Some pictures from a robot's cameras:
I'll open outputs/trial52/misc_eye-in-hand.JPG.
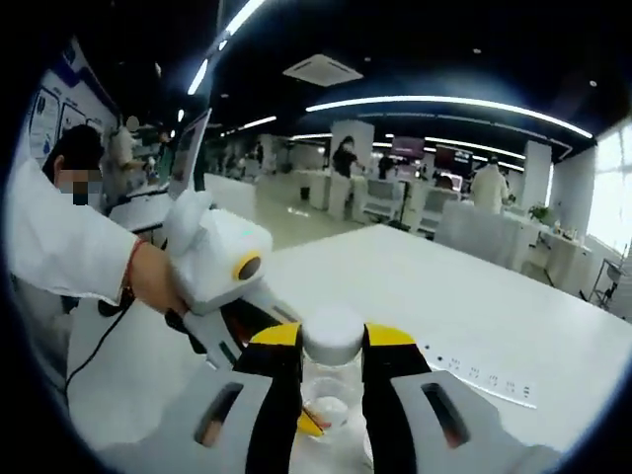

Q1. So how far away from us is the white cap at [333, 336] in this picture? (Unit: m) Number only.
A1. 0.09

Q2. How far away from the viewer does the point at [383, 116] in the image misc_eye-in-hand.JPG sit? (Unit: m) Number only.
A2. 4.37

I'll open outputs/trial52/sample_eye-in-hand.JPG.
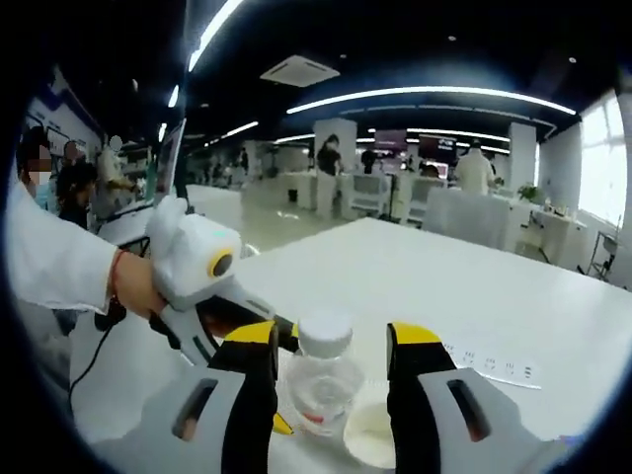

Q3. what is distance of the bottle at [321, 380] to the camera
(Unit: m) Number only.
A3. 0.11

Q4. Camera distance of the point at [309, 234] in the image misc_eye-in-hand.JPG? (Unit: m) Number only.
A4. 3.01

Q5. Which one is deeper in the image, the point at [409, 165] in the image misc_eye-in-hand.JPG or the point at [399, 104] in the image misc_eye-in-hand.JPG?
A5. point at [399, 104] in the image misc_eye-in-hand.JPG

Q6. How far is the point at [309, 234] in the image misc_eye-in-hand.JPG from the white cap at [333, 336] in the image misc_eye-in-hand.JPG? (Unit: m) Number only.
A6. 2.92

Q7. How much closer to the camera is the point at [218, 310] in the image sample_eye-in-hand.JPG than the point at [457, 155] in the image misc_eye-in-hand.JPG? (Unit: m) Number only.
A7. 2.37

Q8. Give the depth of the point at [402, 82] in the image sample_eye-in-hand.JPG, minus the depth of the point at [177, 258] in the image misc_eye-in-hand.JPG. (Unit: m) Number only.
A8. 2.75

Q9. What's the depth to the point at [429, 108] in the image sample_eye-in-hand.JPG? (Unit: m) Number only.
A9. 3.89

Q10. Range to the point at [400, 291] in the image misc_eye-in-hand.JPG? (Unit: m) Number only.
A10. 0.46

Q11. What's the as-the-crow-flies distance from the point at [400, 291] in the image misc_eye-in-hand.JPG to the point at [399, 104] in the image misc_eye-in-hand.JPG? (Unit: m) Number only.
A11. 4.69

